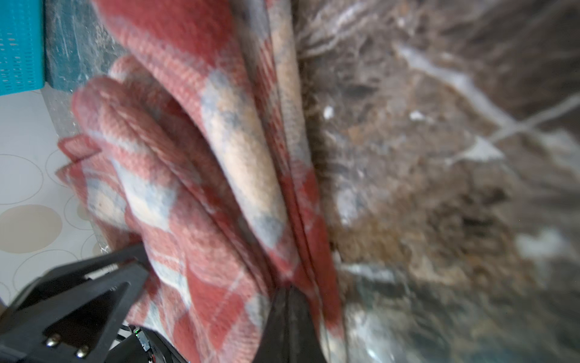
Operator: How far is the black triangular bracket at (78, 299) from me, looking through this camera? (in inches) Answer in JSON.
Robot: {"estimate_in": 5.8}
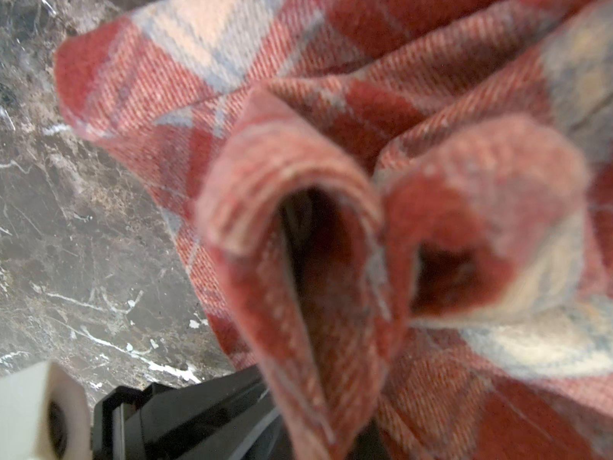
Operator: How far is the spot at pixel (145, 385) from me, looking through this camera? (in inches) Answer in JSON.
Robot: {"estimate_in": 10.9}
